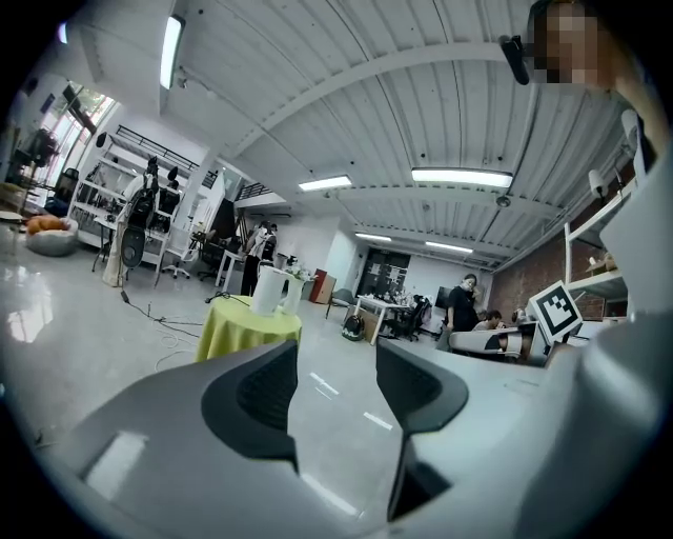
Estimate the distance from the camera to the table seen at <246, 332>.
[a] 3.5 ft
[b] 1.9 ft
[b]
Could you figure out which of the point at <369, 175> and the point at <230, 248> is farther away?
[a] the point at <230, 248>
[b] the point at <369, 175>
[a]
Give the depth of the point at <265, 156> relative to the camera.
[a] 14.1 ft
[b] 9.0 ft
[b]
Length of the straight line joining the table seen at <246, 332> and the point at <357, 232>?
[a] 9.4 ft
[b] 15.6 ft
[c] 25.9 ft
[b]
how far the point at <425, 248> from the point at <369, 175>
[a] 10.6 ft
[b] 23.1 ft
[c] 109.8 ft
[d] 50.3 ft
[a]
